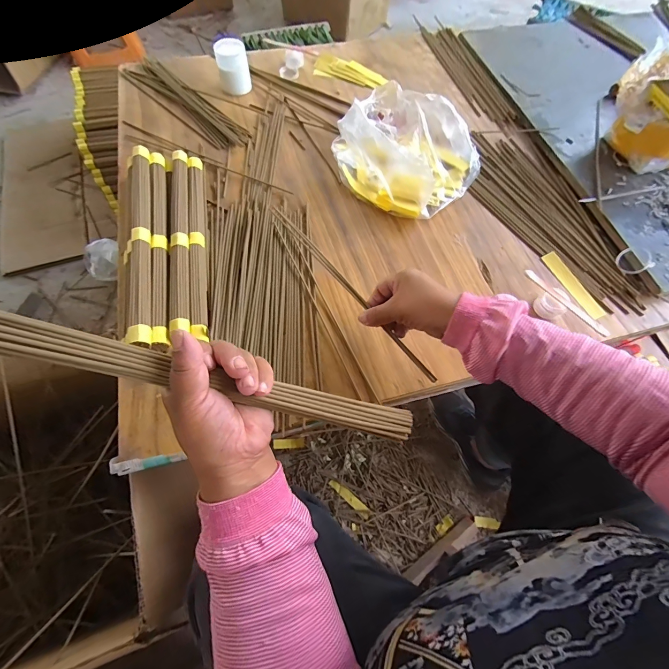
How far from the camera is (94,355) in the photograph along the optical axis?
216 millimetres

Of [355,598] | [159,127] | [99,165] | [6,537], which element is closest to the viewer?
[355,598]

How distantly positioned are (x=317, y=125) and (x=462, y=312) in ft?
1.602

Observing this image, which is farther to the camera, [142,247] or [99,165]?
[99,165]

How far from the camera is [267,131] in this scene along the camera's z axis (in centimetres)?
59.1

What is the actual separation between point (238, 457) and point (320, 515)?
0.536ft

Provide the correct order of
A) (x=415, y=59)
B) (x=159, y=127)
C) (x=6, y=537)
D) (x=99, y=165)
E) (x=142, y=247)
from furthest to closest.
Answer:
1. (x=99, y=165)
2. (x=415, y=59)
3. (x=159, y=127)
4. (x=6, y=537)
5. (x=142, y=247)

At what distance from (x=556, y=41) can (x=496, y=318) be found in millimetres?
826

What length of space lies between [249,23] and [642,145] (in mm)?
1821

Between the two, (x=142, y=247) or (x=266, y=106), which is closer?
(x=142, y=247)

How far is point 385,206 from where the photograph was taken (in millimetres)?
511

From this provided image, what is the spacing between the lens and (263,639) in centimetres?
22.5

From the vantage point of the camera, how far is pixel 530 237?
50.8 centimetres

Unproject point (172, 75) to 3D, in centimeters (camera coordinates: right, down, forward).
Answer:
(-31.0, -49.6, 63.9)

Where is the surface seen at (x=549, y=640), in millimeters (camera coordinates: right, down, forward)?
(118, 169, 184)

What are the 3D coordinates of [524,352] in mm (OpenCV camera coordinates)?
(164, 15, 288)

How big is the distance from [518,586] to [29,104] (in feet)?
6.411

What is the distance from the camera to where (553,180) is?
55.6cm

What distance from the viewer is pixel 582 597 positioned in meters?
0.197

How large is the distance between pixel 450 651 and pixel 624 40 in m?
1.100

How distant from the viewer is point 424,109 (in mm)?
538

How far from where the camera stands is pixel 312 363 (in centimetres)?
41.2

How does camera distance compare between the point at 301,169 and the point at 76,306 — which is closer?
the point at 301,169
